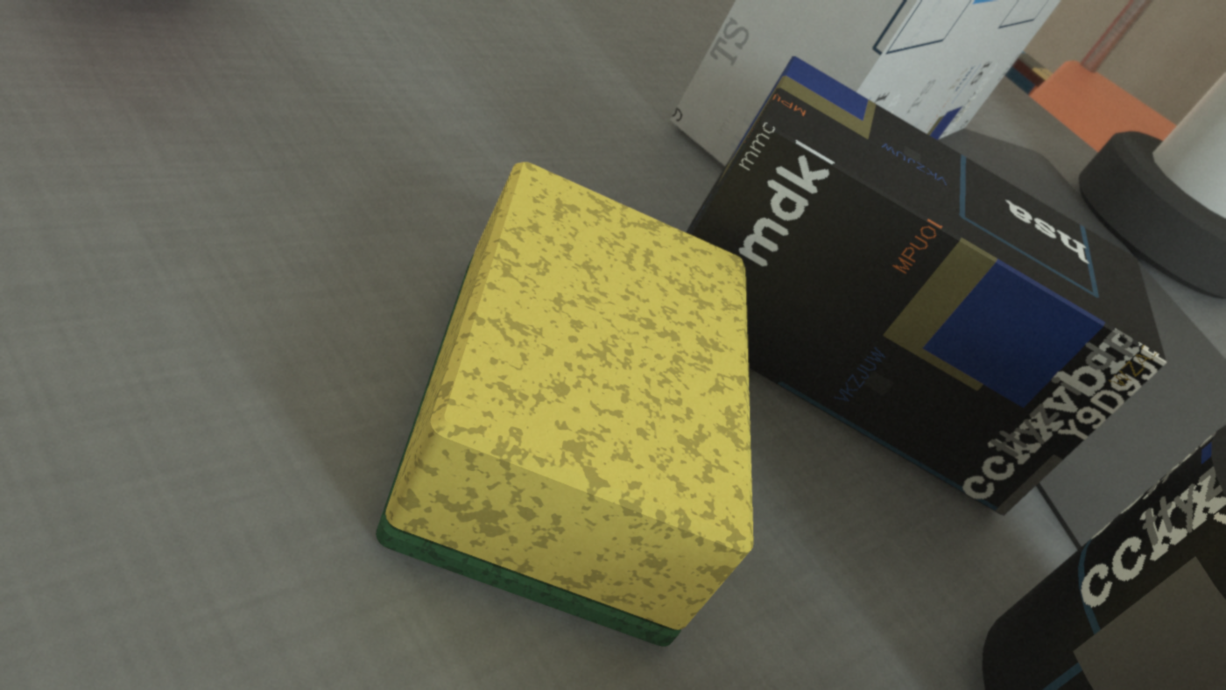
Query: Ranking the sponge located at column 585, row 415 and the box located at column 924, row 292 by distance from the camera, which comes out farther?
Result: the box
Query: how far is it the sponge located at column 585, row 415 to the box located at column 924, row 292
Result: 0.122 metres
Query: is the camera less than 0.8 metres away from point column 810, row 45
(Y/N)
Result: Y
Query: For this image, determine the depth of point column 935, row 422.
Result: 0.311 metres
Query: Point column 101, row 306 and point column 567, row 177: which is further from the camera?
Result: point column 567, row 177
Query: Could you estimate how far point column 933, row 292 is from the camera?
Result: 0.290 metres
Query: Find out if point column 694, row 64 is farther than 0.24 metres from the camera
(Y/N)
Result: Y
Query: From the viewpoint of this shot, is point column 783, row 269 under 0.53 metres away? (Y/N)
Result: Y
